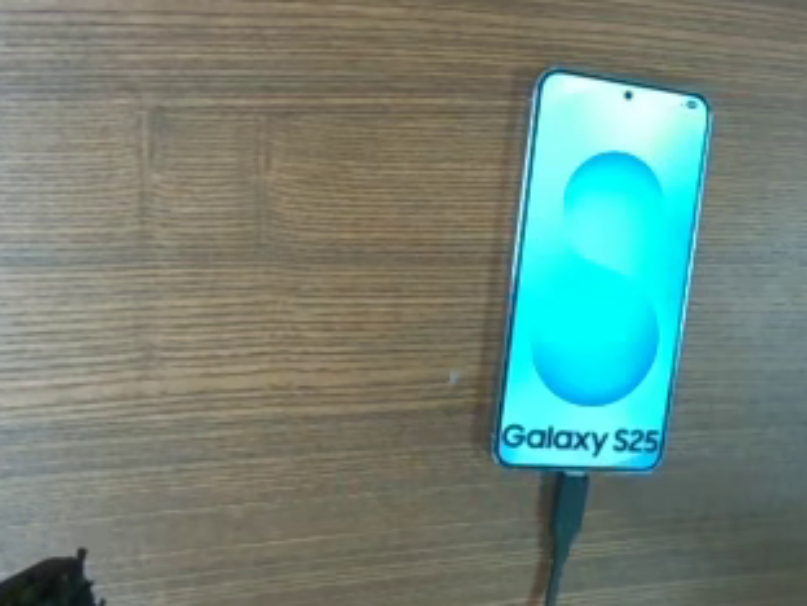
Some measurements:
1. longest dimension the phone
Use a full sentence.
Measured along its longest side, the phone is about 14.5 centimeters.
